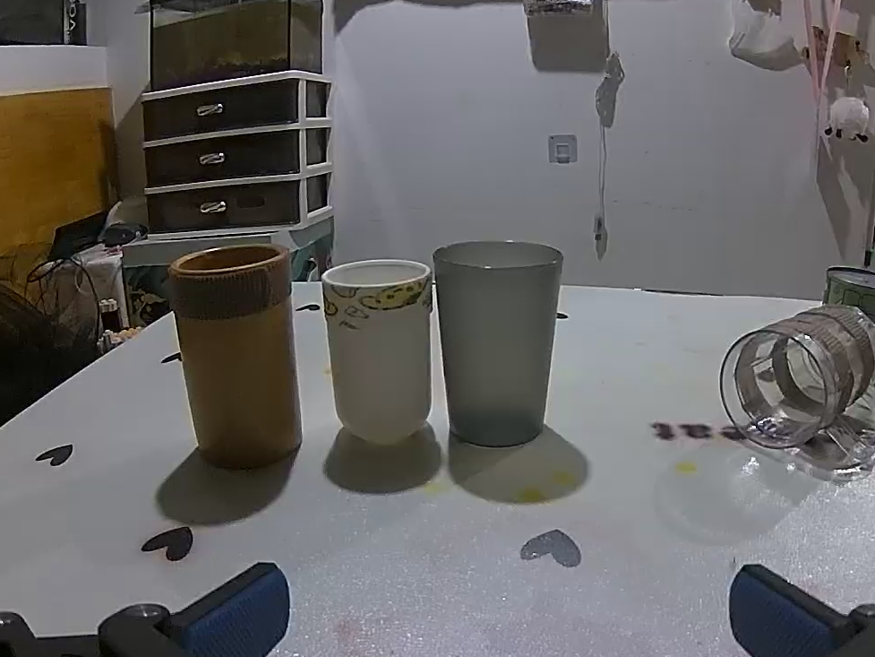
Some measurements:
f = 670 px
Turn the picture a full 360 degrees. Is the brown cup at pixel 229,296 now to the left or right of the green can at pixel 870,291?
left
Which half of the photo should I crop off to keep the green can at pixel 870,291, right or left?
left
Raising the minimum range of a depth filter until one of the brown cup at pixel 229,296 or the green can at pixel 870,291 is dropped, which goes first?
the brown cup
To shrink the gap between the brown cup at pixel 229,296 and the frosted grey tumbler at pixel 498,291, which way in the picture should the brown cup at pixel 229,296 be slid, left or right?
right
